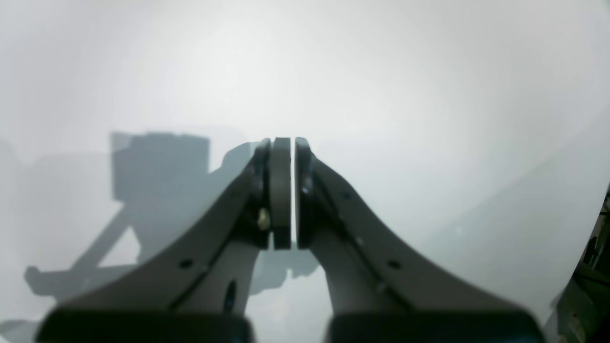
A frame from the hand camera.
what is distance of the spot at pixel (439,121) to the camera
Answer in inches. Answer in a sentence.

The camera sees the spot at pixel (439,121) at a depth of 7.3 inches.

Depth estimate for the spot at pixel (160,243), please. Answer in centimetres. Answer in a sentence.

Looking through the camera, the spot at pixel (160,243) is about 14.3 centimetres away.

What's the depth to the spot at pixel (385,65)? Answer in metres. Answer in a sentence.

The spot at pixel (385,65) lies at roughly 0.160 metres from the camera.

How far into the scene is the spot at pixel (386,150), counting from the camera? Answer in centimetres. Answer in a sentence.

In camera coordinates, the spot at pixel (386,150) has a depth of 17.7 centimetres.

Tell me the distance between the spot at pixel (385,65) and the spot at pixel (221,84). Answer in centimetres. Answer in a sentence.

The straight-line distance between the spot at pixel (385,65) and the spot at pixel (221,84) is 9.7 centimetres.

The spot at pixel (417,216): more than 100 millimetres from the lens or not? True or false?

true

